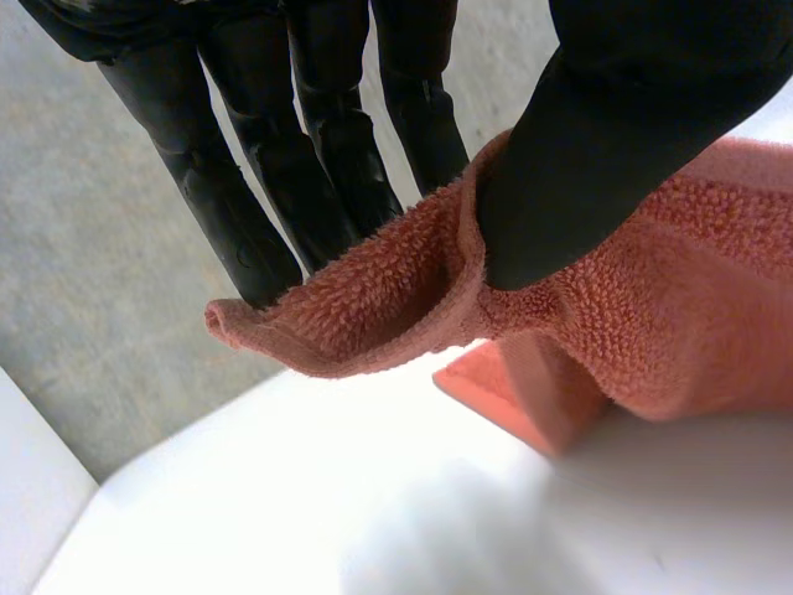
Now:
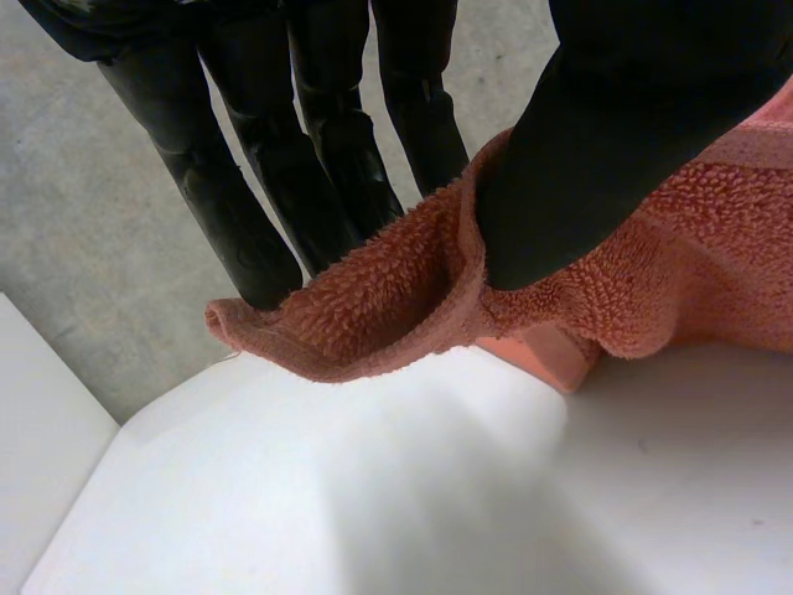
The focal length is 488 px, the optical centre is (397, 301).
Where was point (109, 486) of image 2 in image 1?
[80, 559]
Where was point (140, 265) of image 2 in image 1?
[128, 316]
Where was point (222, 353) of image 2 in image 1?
[210, 408]
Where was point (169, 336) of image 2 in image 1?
[155, 389]
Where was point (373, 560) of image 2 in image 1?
out of view
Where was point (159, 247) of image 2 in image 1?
[148, 297]
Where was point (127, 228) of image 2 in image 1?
[116, 278]
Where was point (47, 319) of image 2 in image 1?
[28, 371]
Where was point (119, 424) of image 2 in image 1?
[98, 483]
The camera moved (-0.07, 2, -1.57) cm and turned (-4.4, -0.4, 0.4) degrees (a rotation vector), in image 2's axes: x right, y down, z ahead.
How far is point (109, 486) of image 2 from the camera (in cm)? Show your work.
Same point in image 1: (80, 559)
Lens distortion: small
With the camera's turn undone = (80, 559) rotated by (4.4, 0.4, -0.4) degrees = (98, 514)
Parallax in y = 514 - 486 = 28 px
Pixels from centre = 514 - 301 = 213 px
Depth = (focal length * move down - pixels from centre * move ahead) / parallax = (488 * 2 - 213 * (-1.57)) / 28 = (976 - (-334.41)) / 28 = 1310.41 / 28 = 46.8 cm
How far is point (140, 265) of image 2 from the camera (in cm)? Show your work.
Same point in image 1: (128, 316)
Lens distortion: small
With the camera's turn undone = (128, 316) rotated by (4.4, 0.4, -0.4) degrees = (132, 280)
Parallax in y = 280 - 265 = 15 px
Pixels from centre = 280 - 301 = -21 px
Depth = (focal length * move down - pixels from centre * move ahead) / parallax = (488 * 2 - (-21) * (-1.57)) / 15 = (976 - 32.97) / 15 = 943.03 / 15 = 62.9 cm
